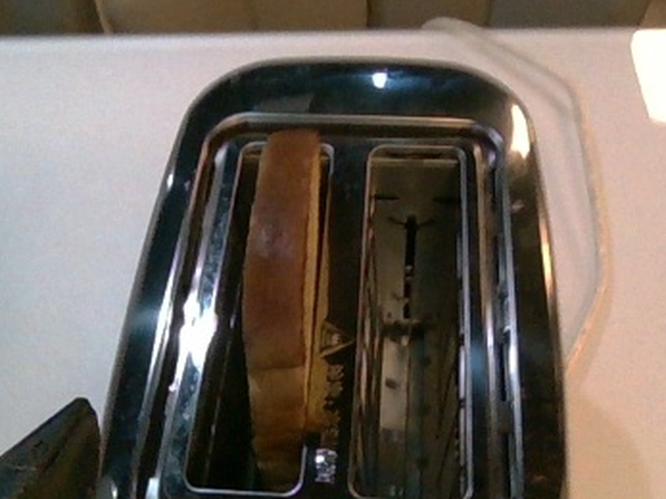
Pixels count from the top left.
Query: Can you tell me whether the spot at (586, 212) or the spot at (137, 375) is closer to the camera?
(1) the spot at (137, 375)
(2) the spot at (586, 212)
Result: 1
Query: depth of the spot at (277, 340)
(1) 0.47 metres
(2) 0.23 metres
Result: 2
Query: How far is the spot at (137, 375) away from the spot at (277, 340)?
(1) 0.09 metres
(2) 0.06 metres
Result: 2
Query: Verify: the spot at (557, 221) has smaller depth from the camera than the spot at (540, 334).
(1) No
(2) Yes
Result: 1
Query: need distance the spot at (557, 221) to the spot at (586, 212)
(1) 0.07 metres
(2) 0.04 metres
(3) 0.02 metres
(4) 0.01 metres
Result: 3
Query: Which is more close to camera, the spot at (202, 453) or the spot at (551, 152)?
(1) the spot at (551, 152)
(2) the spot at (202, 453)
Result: 2
